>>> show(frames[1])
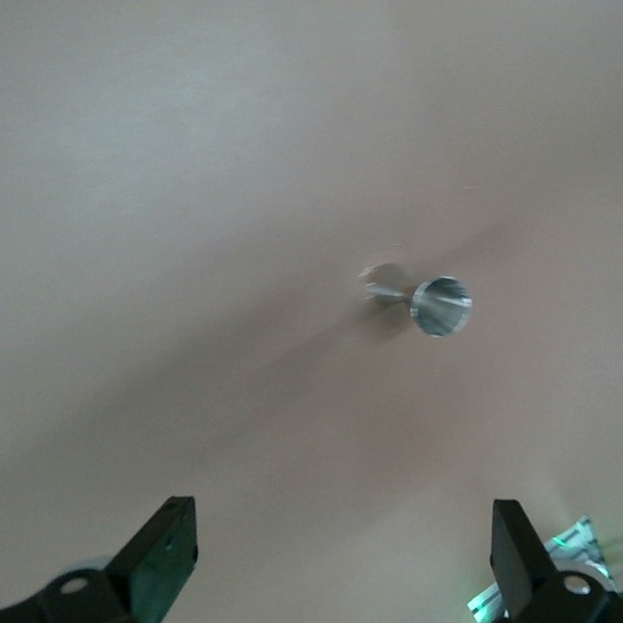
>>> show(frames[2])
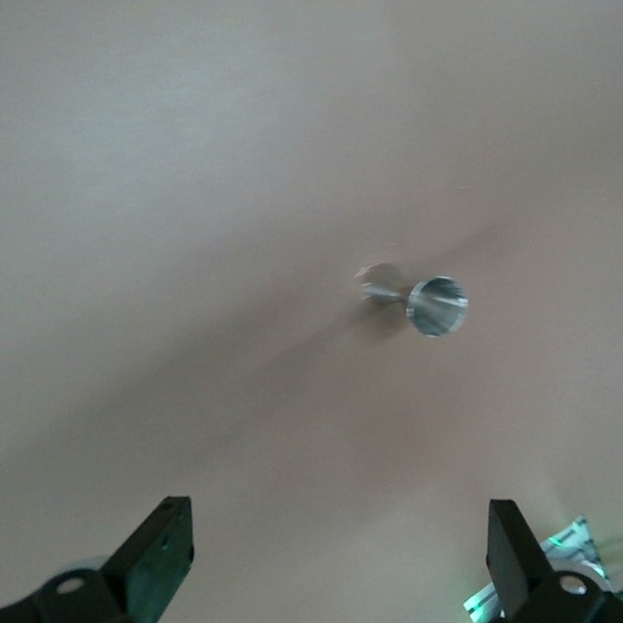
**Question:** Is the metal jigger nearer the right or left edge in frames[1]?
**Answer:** Right

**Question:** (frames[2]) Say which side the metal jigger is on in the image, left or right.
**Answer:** Right

